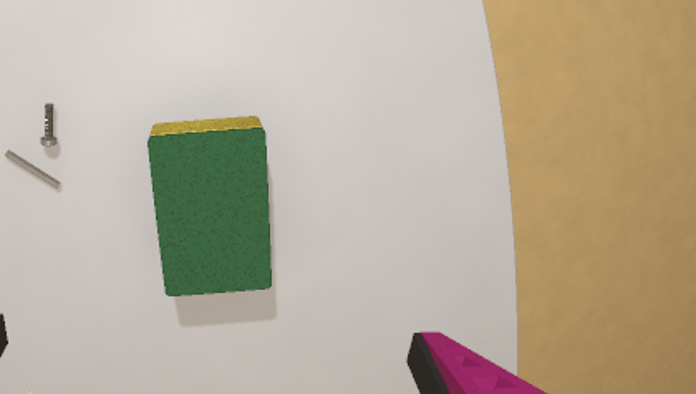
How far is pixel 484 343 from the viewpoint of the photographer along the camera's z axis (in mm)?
496

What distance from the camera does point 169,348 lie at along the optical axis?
1.383ft

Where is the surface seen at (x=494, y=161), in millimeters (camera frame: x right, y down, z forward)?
(114, -27, 433)

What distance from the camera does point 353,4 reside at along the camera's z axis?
0.36 m

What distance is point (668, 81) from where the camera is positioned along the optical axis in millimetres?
1215

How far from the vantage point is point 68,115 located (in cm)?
34.2

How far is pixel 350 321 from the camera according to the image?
17.77 inches

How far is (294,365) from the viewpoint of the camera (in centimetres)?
45.4

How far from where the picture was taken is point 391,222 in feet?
1.41

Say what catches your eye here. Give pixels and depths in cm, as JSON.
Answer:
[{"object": "sponge", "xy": [211, 204], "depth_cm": 34.7}, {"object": "bolt", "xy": [48, 126], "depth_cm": 33.3}]

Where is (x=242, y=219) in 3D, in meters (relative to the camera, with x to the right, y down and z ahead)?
(-0.066, 0.014, 0.356)
